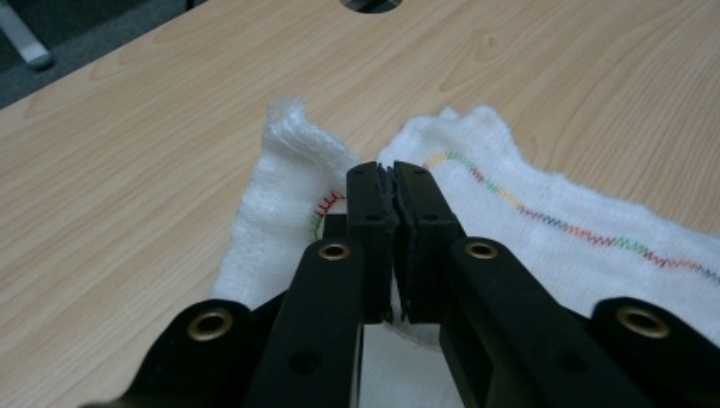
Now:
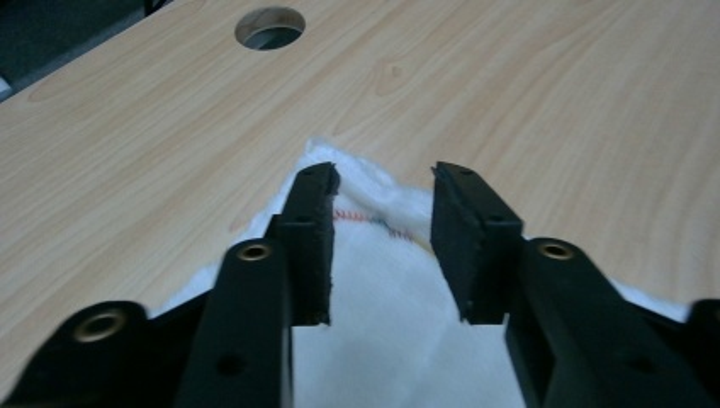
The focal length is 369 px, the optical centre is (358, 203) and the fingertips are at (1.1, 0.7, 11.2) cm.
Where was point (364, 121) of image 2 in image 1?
[467, 81]
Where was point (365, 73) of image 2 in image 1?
[464, 41]
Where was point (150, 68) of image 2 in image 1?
[263, 21]
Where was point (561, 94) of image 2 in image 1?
[646, 71]
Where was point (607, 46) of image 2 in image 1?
[688, 33]
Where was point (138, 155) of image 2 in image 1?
[262, 94]
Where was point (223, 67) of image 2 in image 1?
[331, 25]
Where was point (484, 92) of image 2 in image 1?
[575, 65]
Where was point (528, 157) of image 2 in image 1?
[619, 122]
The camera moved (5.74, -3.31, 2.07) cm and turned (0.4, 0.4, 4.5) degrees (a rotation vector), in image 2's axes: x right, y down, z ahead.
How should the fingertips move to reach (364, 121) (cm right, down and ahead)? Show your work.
Same point in image 1: (467, 81)
Lens distortion: small
Corrected for the turn = (467, 81) rotated by (-0.4, -0.4, -4.5) degrees = (454, 76)
Shift in x = 454 - 364 = 90 px
Pixels from centre = 454 - 358 = 96 px
Depth = (focal length * move right - pixels from centre * move ahead) / shift = (369 * 5.74 - 96 * 2.07) / 90 = (2118.06 - 198.72) / 90 = 1919.34 / 90 = 21.3 cm
Right of the camera = (x - centre x) * depth / focal length = (364 - 358) * 21.3 / 369 = 0.3 cm
Down from the camera = (y - centre y) * depth / focal length = (121 - 203) * 21.3 / 369 = -4.7 cm
From the fingertips = (right, down, depth) - fingertips = (0.3, -4.7, 21.3) - (1.1, 0.7, 11.2) = (-0.8, -5.4, 10.1) cm
Between the fingers? no
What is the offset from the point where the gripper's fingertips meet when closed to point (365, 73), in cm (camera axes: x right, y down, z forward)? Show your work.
Same point in image 1: (464, 41)
Lens distortion: small
Corrected for the turn = (464, 41) rotated by (-0.4, -0.4, -4.5) degrees = (448, 37)
Shift in x = 448 - 365 = 83 px
Pixels from centre = 448 - 358 = 90 px
Depth = (focal length * move right - pixels from centre * move ahead) / shift = (369 * 5.74 - 90 * 2.07) / 83 = (2118.06 - 186.3) / 83 = 1931.76 / 83 = 23.3 cm
Right of the camera = (x - centre x) * depth / focal length = (365 - 358) * 23.3 / 369 = 0.4 cm
Down from the camera = (y - centre y) * depth / focal length = (73 - 203) * 23.3 / 369 = -8.2 cm
From the fingertips = (right, down, depth) - fingertips = (0.4, -8.2, 23.3) - (1.1, 0.7, 11.2) = (-0.7, -8.9, 12.1) cm
Between the fingers? no
